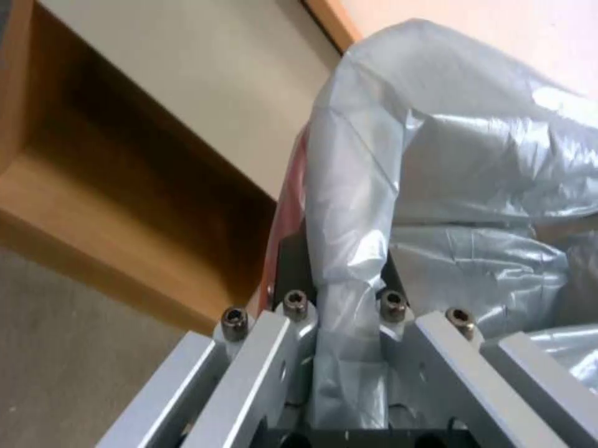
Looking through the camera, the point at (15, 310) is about 36.7 cm away.
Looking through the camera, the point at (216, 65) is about 28.4 cm away.
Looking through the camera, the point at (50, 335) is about 38.0 cm away.
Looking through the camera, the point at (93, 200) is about 43.8 cm away.
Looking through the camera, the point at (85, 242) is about 40.1 cm away.
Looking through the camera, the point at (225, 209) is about 66.1 cm away.
